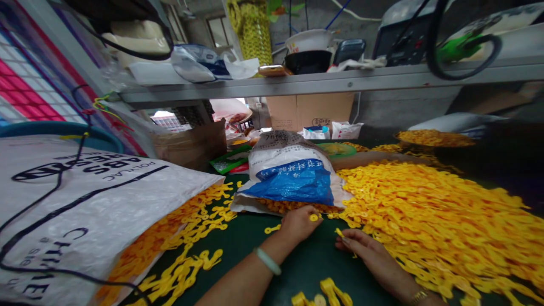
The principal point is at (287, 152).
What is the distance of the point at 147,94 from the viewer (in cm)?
38.1

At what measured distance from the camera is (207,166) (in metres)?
0.733

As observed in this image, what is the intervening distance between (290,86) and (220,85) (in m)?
0.175

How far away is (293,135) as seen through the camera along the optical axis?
59.4cm

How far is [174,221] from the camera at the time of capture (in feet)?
1.393

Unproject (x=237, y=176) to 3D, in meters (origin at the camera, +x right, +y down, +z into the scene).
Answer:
(-0.259, 0.166, 0.702)

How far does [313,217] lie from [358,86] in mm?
416

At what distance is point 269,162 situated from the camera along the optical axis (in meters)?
0.496

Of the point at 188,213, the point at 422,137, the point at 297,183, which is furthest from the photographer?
the point at 422,137

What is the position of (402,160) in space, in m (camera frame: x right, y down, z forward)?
(0.514, 0.045, 0.598)

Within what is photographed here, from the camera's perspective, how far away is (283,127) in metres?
2.484

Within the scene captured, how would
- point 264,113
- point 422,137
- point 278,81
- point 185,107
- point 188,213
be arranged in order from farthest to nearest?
point 264,113 > point 422,137 > point 185,107 > point 188,213 > point 278,81

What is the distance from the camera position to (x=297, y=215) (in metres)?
0.329

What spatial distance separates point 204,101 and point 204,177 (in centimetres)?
54.6

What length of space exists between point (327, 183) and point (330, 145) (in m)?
0.655

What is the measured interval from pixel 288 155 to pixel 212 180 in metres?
0.306

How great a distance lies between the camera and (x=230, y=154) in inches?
30.91

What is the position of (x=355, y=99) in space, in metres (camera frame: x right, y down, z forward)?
(1.003, -1.032, 1.957)

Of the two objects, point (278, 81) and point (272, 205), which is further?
point (272, 205)

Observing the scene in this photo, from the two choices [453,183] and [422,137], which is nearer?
[453,183]

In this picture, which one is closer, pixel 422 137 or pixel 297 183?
pixel 297 183

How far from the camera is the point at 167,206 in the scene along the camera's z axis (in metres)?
0.308

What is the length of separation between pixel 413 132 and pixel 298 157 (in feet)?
2.982
